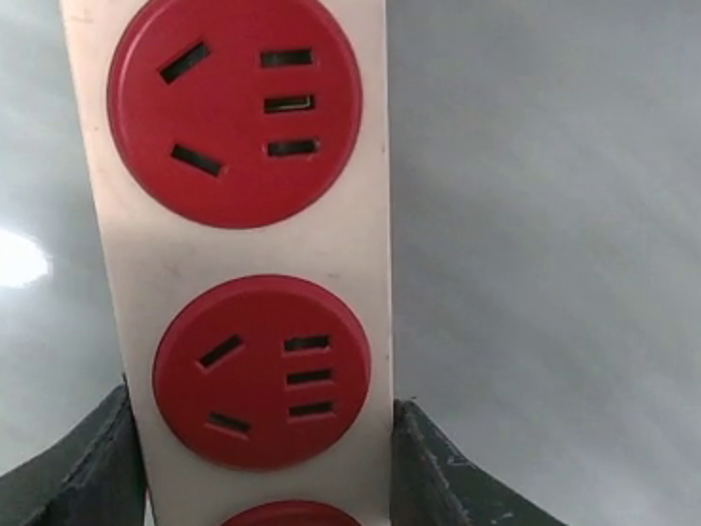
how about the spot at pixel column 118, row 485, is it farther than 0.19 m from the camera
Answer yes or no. No
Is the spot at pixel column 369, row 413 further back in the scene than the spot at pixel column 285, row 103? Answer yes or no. Yes
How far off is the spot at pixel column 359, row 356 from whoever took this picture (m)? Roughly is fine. 0.12 m
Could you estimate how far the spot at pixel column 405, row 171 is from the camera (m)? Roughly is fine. 0.15 m
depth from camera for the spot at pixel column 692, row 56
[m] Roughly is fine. 0.16 m
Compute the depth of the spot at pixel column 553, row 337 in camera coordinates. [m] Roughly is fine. 0.17 m
